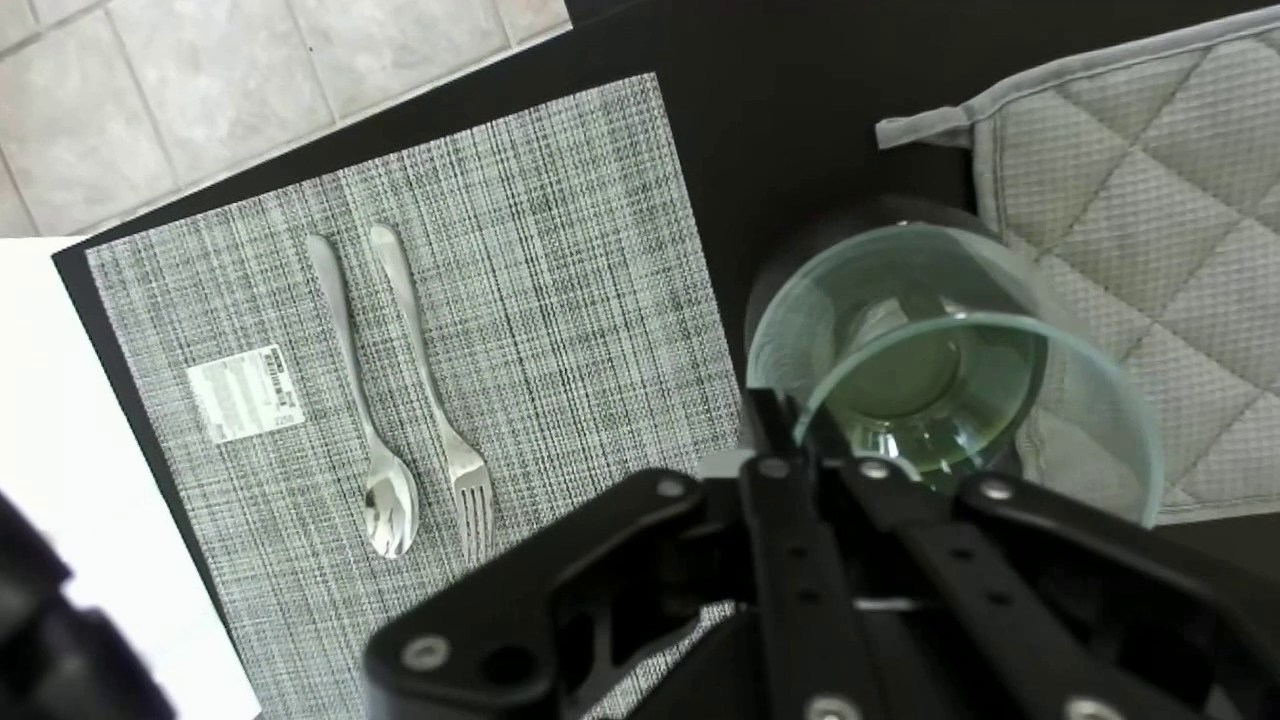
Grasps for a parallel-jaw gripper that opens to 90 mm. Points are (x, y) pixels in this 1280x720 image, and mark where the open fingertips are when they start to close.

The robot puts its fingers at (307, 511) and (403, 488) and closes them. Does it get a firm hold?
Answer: No

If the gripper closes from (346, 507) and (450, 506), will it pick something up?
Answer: Yes

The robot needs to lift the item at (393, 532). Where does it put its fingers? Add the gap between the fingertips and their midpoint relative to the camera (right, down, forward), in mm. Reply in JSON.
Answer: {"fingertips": [[357, 508], [438, 501]], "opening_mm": 49, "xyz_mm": [-134, 78, 397]}

